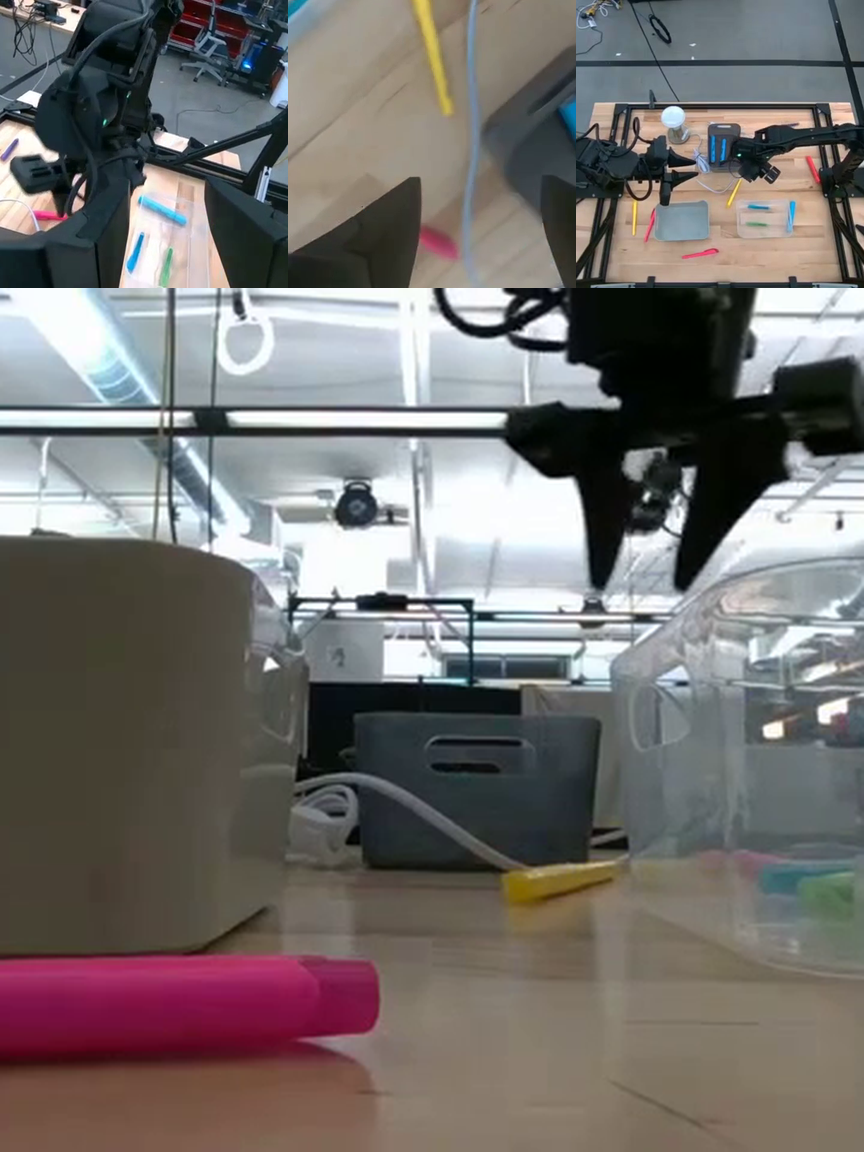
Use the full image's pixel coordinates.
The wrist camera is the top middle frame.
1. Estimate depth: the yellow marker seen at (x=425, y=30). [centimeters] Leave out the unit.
22.7
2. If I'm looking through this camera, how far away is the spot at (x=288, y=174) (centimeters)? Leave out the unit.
24.6
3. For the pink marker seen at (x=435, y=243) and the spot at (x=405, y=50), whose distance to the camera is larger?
pink marker seen at (x=435, y=243)
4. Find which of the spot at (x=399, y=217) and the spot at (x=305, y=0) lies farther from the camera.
spot at (x=305, y=0)
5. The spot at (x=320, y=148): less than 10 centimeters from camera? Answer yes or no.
No
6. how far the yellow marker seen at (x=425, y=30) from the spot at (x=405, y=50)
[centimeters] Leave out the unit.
2.1
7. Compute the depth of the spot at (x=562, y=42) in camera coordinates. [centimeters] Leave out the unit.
24.5
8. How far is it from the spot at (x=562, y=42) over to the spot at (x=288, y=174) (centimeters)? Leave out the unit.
23.8
